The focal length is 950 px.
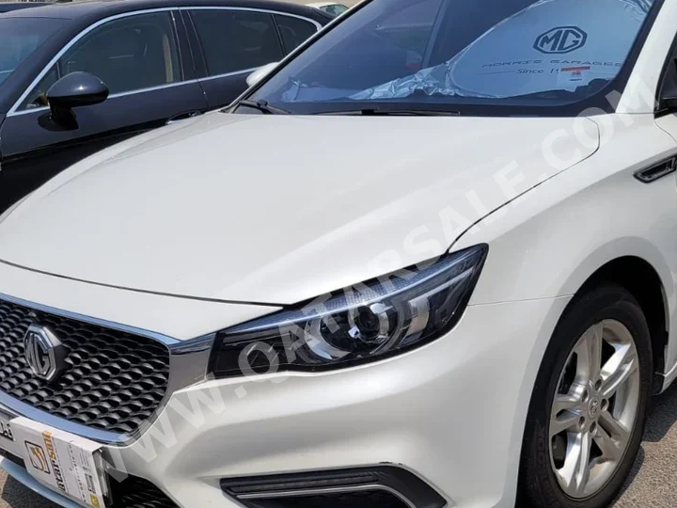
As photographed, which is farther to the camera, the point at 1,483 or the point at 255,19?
the point at 255,19

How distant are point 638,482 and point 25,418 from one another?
1.86m

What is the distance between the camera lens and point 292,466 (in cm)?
215

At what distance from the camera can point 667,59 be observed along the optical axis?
296 centimetres

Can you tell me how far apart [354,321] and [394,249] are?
197mm

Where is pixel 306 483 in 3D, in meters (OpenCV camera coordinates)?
(-0.07, 0.53, 2.17)

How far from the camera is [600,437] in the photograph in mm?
2729

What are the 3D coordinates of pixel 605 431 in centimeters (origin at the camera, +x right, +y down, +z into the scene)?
(78, 52, 274)

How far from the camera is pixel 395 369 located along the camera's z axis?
210 cm

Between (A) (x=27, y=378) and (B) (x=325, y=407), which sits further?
(A) (x=27, y=378)

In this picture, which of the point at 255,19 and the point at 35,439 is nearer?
the point at 35,439

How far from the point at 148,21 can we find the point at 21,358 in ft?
11.2

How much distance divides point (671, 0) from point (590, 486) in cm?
160

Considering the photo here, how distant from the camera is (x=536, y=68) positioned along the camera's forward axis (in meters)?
3.08

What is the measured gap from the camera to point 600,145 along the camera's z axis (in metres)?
2.64

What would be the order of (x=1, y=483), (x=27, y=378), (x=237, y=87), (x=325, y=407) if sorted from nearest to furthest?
(x=325, y=407) → (x=27, y=378) → (x=1, y=483) → (x=237, y=87)

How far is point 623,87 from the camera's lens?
285 centimetres

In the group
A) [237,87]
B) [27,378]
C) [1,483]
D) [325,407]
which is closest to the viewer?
[325,407]

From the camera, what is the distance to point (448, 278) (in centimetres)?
217

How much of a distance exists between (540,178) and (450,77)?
36.7 inches

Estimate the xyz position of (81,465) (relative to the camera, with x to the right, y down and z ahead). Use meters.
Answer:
(-0.63, 0.52, 2.34)

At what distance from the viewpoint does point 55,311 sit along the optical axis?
2.40 m

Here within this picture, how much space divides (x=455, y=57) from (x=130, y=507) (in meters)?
1.90
